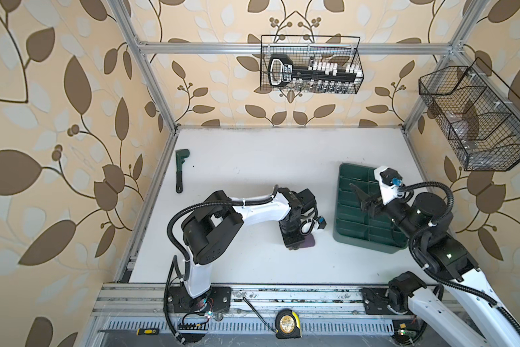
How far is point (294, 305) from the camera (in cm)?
75.0
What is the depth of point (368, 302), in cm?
74.0
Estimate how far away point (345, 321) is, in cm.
71.9
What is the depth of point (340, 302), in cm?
76.0
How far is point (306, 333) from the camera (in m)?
0.702
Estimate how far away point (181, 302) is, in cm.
74.2
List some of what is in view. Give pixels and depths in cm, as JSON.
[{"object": "green handled tool", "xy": [179, 171], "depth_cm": 105.3}, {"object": "yellow black tape measure", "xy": [287, 323], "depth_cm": 68.6}]
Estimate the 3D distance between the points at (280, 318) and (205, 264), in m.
0.346
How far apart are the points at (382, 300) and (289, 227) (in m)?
0.356
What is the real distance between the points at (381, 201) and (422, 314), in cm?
29.6
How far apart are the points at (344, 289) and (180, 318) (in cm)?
50.6
